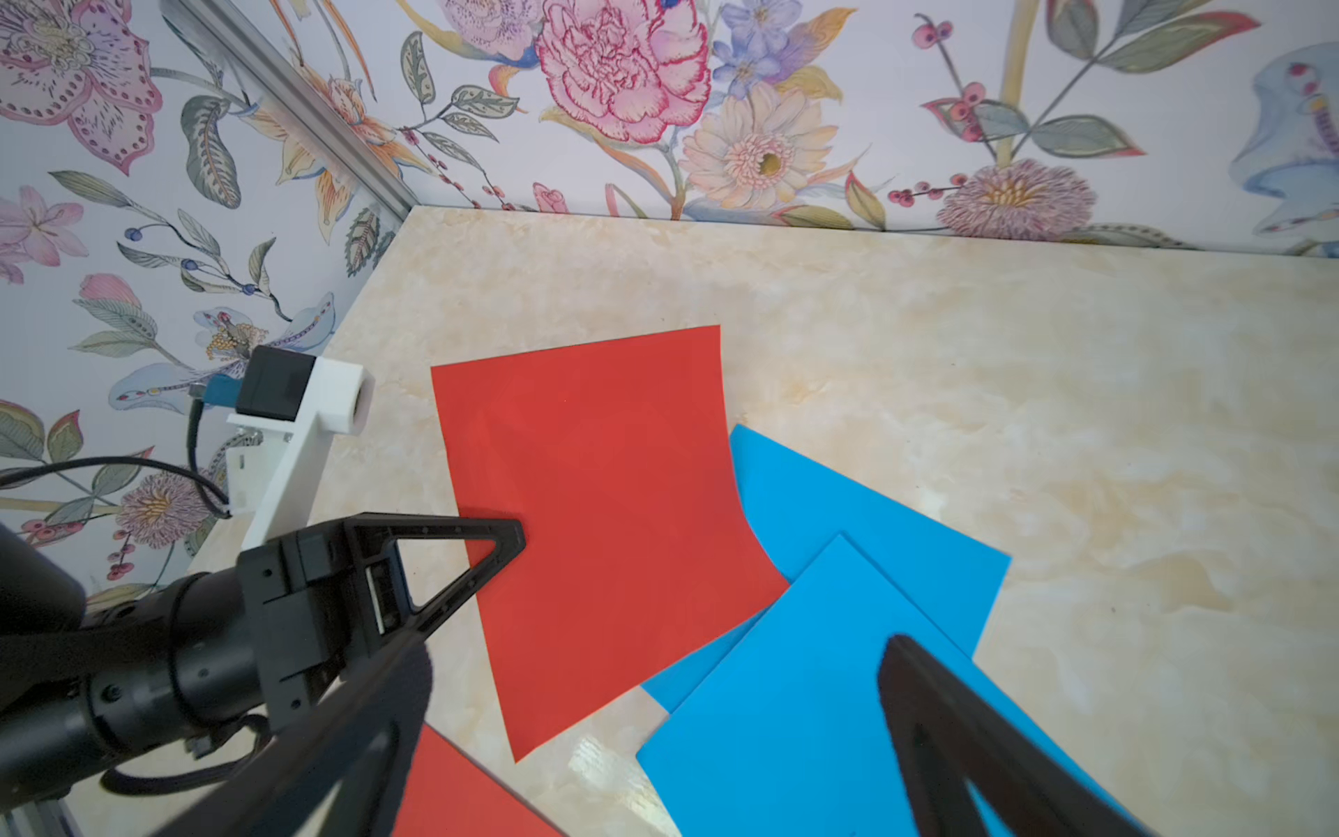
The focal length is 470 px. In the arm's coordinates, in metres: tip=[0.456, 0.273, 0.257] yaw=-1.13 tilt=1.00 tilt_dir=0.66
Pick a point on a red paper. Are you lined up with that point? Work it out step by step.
Red paper: at (588, 443)
Going straight down, the gripper lands at: (782, 679)
Gap right in the image ≈ -0.078 m
Gap up in the image ≈ 0.106 m
Image right, in the arm's axes = (cos(yaw), sin(yaw)) = (cos(-1.13), sin(-1.13)) = (0.427, -0.904)
Image up, in the arm's axes = (-sin(yaw), cos(yaw)) = (0.904, 0.427)
Move = gap right × image right + gap up × image up = -0.078 × (0.427, -0.904) + 0.106 × (0.904, 0.427) = (0.063, 0.116) m
Goal = tip + move = (0.456, 0.273) + (0.063, 0.116) = (0.519, 0.389) m
Distance to move = √(0.063² + 0.116²) = 0.132 m
Lined up (within 0.02 m)? 0.132 ≥ 0.02, so no
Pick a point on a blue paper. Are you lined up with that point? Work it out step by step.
Blue paper: at (806, 507)
Going straight down, the gripper lands at: (782, 679)
Gap right in the image ≈ 0.029 m
Gap up in the image ≈ 0.100 m
Image right, in the arm's axes = (cos(yaw), sin(yaw)) = (cos(-1.13), sin(-1.13)) = (0.427, -0.904)
Image up, in the arm's axes = (-sin(yaw), cos(yaw)) = (0.904, 0.427)
Move = gap right × image right + gap up × image up = 0.029 × (0.427, -0.904) + 0.100 × (0.904, 0.427) = (0.103, 0.016) m
Goal = tip + move = (0.456, 0.273) + (0.103, 0.016) = (0.559, 0.289) m
Distance to move = √(0.103² + 0.016²) = 0.104 m
Lined up (within 0.02 m)? 0.104 ≥ 0.02, so no
